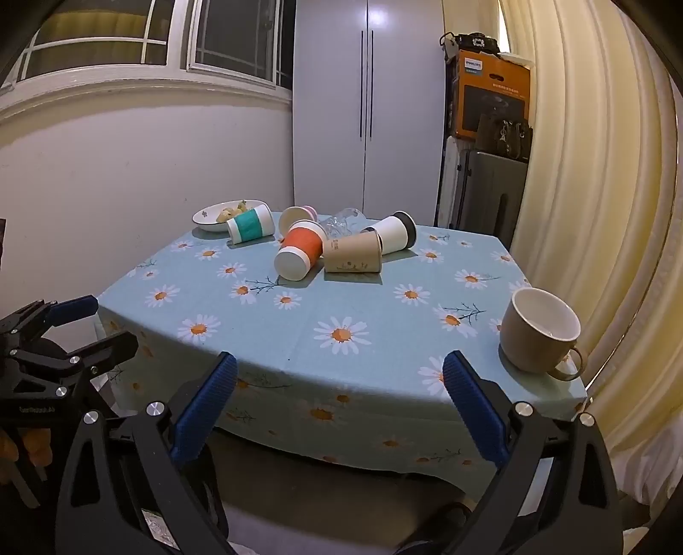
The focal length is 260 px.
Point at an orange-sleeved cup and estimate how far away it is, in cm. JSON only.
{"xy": [302, 245], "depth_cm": 39.0}
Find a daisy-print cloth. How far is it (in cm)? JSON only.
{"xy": [340, 357], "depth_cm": 27.4}
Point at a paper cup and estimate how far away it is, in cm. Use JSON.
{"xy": [255, 224], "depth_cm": 50.8}
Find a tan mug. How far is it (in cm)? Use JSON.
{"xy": [541, 334], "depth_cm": 19.6}
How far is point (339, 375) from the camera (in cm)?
25.2
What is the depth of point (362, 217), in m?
0.487
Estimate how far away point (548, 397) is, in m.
0.200
